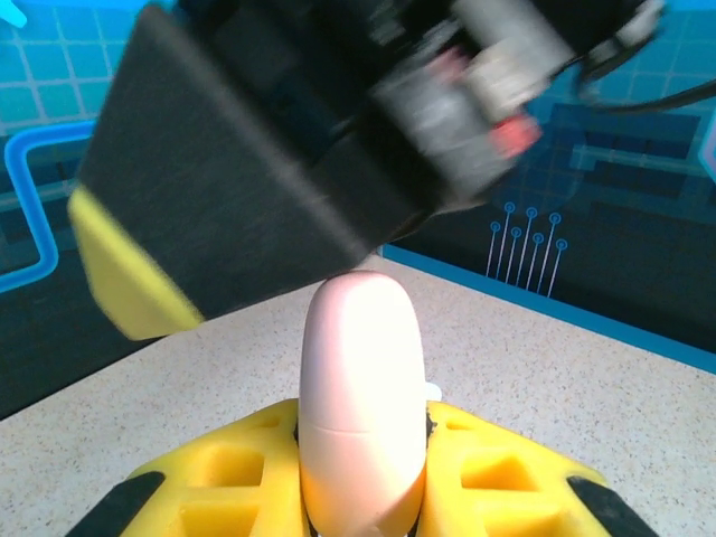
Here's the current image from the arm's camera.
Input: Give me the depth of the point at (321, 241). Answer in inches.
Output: 3.0 inches
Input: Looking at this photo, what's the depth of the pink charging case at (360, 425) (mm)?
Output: 60 millimeters
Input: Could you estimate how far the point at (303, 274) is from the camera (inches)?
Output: 3.1 inches
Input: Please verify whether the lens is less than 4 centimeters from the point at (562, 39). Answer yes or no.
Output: No
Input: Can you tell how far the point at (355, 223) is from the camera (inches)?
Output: 3.1 inches
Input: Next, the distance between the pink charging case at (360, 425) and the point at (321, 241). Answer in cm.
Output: 3.1 centimeters
